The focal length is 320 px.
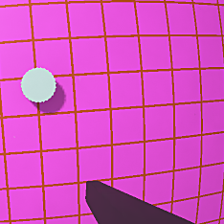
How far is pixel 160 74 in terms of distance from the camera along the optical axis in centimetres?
31.7

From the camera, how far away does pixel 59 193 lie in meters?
0.297

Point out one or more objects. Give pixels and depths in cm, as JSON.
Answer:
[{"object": "cap", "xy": [38, 84], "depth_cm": 26.3}]

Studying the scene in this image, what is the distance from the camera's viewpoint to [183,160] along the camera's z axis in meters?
0.333

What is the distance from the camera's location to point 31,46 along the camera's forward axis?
0.278m

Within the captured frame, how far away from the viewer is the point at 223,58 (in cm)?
33.9

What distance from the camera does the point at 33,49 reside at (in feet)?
0.914

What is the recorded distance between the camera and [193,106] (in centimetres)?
33.2

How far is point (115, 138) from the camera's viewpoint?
1.012 feet
